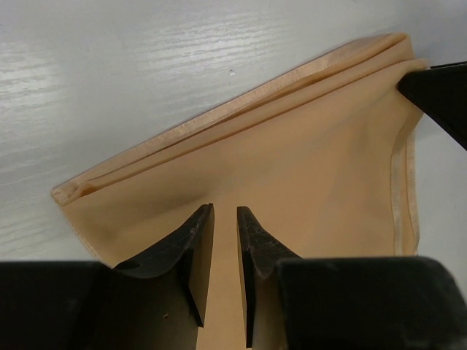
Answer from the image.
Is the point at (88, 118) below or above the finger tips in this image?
above
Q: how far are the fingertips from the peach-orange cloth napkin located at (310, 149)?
approx. 81 mm
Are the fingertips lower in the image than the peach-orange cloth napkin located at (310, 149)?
yes
